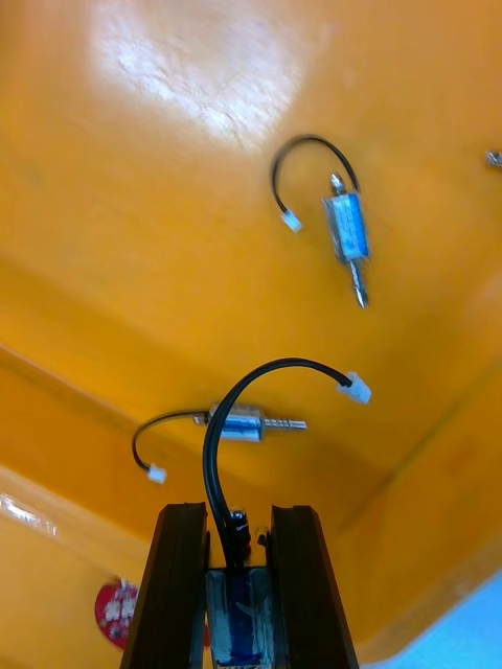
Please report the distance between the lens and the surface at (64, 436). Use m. It's about 0.214 m away.
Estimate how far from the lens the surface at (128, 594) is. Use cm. 27.7 cm or so.
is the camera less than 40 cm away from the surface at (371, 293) yep
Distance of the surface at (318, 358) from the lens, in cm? 22.0 cm or so.
